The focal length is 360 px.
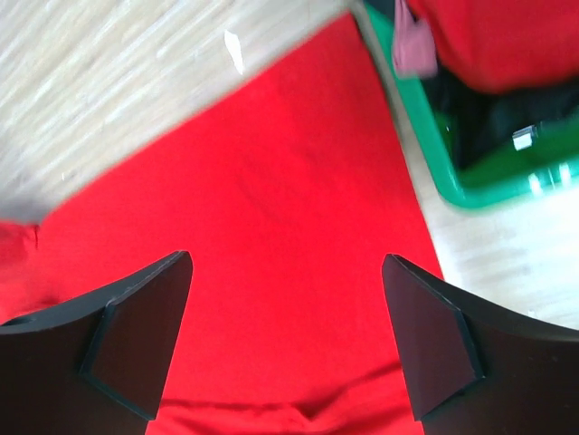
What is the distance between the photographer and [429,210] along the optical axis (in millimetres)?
254

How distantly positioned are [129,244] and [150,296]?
28.7cm

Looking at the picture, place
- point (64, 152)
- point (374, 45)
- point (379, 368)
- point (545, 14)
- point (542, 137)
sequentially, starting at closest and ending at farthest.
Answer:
point (545, 14) → point (542, 137) → point (374, 45) → point (379, 368) → point (64, 152)

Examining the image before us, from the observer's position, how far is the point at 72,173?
369 mm

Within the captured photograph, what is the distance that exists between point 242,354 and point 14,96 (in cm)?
35.8

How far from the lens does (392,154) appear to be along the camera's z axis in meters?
0.251

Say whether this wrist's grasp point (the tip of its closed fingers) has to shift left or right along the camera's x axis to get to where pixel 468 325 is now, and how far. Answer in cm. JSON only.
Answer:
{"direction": "right", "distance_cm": 4.2}

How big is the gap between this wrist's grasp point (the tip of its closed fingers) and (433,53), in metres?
0.120

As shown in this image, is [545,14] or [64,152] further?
[64,152]

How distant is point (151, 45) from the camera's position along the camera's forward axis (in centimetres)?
29.7

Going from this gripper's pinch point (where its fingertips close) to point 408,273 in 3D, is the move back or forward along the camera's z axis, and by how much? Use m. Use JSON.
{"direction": "back", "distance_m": 0.032}

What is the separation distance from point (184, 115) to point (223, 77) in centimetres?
5.0

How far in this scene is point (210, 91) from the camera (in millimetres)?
289

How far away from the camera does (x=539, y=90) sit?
157 mm

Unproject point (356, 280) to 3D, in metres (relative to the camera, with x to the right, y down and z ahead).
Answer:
(0.053, 0.051, 0.287)

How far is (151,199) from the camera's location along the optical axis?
339 mm

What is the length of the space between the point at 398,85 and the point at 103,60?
274 millimetres

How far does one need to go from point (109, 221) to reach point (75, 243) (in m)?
0.063

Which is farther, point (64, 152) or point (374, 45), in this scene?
point (64, 152)

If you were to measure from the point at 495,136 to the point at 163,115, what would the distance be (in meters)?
0.258

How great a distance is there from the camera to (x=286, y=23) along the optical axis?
0.254 metres

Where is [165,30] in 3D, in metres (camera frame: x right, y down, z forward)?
(-0.104, -0.153, 0.289)

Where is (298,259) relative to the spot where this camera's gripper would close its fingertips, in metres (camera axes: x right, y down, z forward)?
(0.010, 0.018, 0.151)

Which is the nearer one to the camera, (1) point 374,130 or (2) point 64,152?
(1) point 374,130

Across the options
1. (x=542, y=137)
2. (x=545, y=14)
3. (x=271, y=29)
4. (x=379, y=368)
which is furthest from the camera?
(x=379, y=368)

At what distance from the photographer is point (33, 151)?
0.381m

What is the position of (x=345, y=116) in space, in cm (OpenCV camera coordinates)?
(3.9, -7.3, 25.5)
